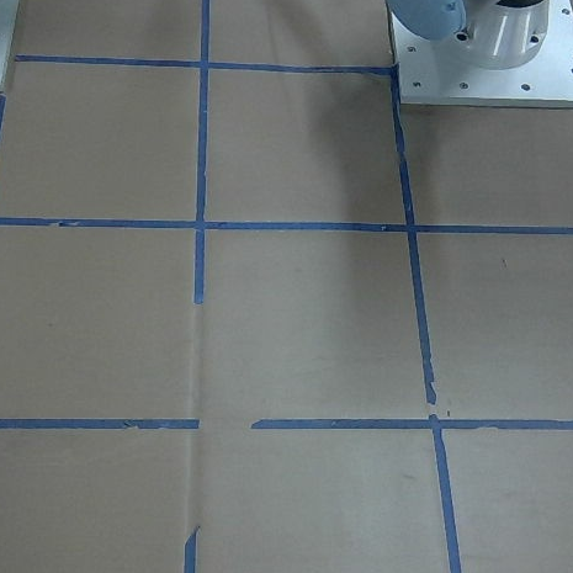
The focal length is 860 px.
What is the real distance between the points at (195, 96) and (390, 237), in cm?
30.2
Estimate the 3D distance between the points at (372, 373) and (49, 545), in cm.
35.8
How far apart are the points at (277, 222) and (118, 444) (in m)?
0.313
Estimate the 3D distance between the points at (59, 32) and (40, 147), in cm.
18.8
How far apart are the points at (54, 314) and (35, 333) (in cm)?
2.8
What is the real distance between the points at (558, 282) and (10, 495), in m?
0.618
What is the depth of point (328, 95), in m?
1.078
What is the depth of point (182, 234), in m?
0.959
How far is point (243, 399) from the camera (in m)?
0.870
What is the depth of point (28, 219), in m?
0.962
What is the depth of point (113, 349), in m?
0.893
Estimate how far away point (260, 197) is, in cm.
99.3
